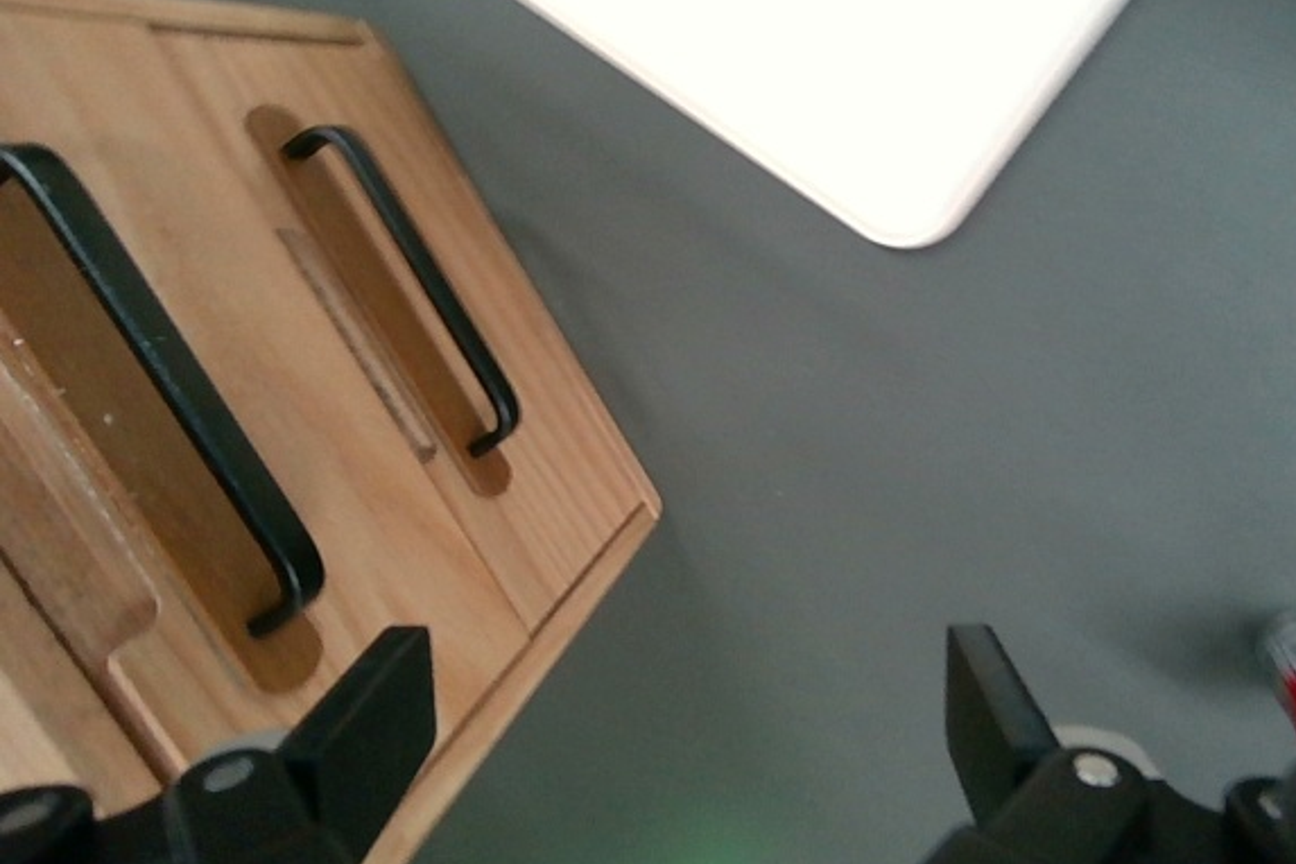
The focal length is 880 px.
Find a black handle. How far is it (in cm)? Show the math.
Location: (98, 252)
Endpoints: (37, 146), (295, 611)
Size in pixels = √((295 - 37)² + (611 - 146)²) = 532 px
True size ≈ 15.9 cm
Depth = focal length · true size / size in pixels = 880 · 15.9 / 532 = 26.3 cm
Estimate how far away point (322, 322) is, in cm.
36.9
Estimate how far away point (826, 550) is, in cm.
53.1
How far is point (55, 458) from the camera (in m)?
0.251
